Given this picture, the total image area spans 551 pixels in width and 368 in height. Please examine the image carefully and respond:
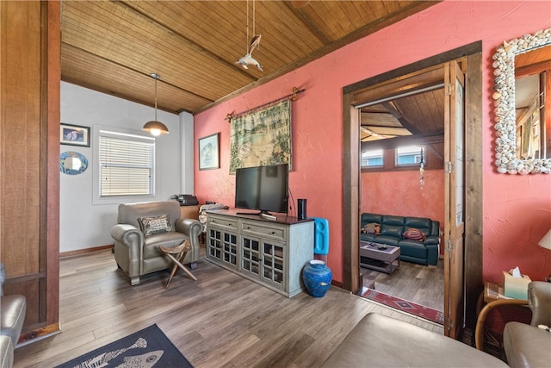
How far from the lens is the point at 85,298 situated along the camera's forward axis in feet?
7.70

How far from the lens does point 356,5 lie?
212 centimetres

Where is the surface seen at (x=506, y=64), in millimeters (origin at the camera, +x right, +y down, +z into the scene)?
(1781, -922, 1668)

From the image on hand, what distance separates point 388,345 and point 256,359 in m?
1.00

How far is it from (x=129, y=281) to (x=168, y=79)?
3165 millimetres

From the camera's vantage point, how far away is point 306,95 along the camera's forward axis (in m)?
2.99

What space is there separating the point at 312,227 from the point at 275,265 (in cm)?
64

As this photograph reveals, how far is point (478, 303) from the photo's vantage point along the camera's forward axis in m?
1.69

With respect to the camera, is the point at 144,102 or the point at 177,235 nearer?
the point at 177,235

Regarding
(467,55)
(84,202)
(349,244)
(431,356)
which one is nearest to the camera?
(431,356)

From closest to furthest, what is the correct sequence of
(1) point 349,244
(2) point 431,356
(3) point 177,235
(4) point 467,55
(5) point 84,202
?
(2) point 431,356
(4) point 467,55
(1) point 349,244
(3) point 177,235
(5) point 84,202

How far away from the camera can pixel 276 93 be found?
11.1ft

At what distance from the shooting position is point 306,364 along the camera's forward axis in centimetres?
150

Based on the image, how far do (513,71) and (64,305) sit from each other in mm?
4524

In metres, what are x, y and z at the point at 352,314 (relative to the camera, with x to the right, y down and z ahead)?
(0.74, 1.26, 2.09)

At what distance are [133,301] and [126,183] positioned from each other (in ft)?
9.88

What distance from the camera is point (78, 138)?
154 inches

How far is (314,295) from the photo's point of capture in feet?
7.82

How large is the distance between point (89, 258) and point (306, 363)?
13.2 ft

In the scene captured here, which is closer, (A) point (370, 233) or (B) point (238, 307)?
(B) point (238, 307)

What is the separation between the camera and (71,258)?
3633 mm

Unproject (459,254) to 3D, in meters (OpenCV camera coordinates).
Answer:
(1.49, 0.57, 1.75)

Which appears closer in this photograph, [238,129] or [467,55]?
[467,55]
